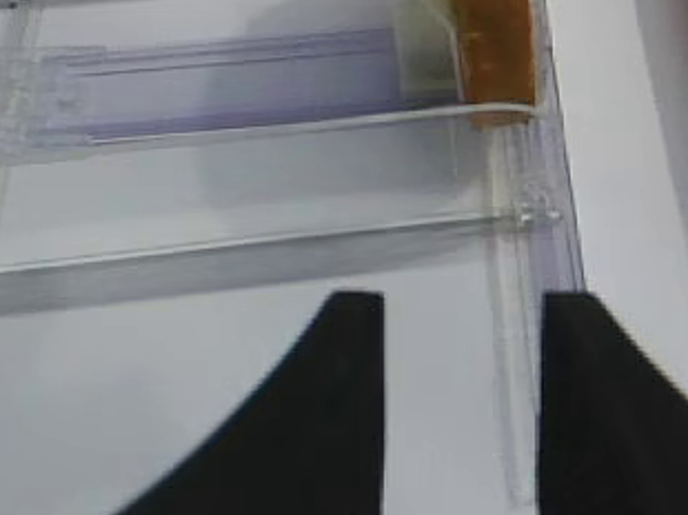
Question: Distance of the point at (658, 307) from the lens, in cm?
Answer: ~30.0 centimetres

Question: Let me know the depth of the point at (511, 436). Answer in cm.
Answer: ~29.0 centimetres

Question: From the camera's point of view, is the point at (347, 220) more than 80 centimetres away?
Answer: no

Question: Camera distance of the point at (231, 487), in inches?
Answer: ~3.2 inches

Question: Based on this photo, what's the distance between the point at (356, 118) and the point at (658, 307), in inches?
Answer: ~4.4 inches

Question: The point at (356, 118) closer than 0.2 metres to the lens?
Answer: no

